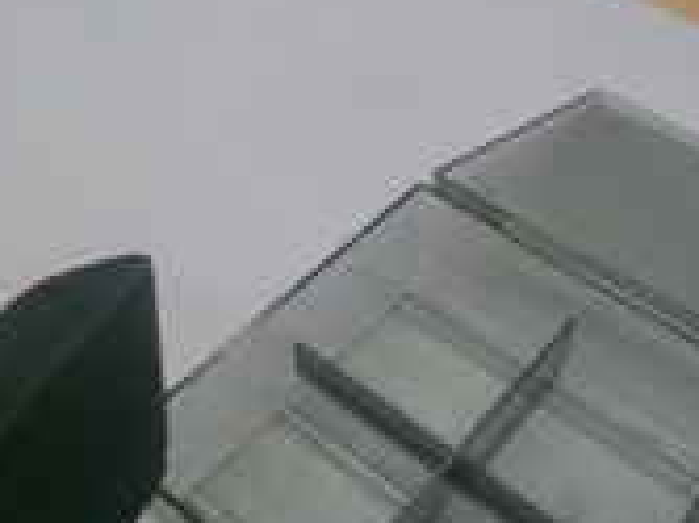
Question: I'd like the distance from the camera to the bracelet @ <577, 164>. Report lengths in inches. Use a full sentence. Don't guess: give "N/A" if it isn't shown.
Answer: N/A

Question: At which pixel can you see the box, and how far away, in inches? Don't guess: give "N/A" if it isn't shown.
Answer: <470, 466>, 10.0 inches

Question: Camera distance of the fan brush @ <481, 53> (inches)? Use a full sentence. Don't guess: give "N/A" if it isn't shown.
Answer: N/A

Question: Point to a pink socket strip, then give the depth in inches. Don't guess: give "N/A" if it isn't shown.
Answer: N/A

